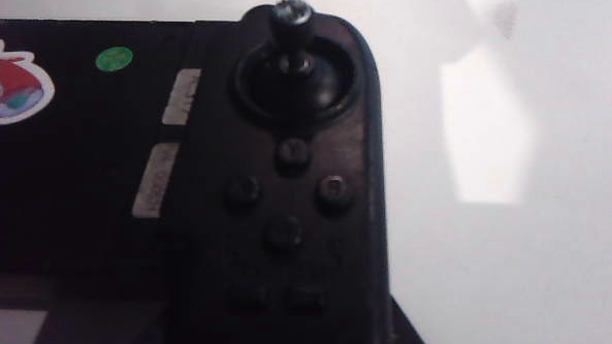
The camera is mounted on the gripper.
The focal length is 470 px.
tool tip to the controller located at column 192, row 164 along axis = 0.013 m
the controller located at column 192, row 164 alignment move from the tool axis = left 0.019 m, up 0.024 m
